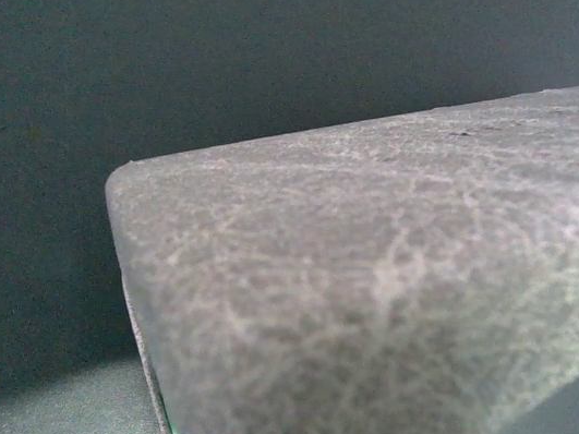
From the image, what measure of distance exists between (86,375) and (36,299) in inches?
0.83

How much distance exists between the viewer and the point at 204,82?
102 mm

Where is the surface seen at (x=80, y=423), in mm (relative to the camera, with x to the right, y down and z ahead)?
(-49, 48, 98)

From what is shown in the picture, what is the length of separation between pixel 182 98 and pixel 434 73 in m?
0.08

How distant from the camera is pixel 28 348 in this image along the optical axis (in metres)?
0.09

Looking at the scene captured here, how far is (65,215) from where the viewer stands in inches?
3.64

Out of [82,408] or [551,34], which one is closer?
[82,408]

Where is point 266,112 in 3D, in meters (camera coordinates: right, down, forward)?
(-0.006, -0.026, 0.109)

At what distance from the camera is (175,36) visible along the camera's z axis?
0.321 feet

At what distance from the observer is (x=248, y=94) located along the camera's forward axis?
106mm

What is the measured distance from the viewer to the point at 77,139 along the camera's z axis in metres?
0.09

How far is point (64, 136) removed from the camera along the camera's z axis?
91 millimetres

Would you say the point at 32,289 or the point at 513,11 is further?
the point at 513,11

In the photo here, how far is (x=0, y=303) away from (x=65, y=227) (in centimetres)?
2.0

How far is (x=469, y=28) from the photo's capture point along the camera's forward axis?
134 millimetres

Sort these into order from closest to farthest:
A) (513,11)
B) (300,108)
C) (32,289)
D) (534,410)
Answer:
(32,289) → (300,108) → (513,11) → (534,410)

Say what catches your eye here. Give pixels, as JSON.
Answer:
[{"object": "beige-grey case", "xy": [390, 298]}]
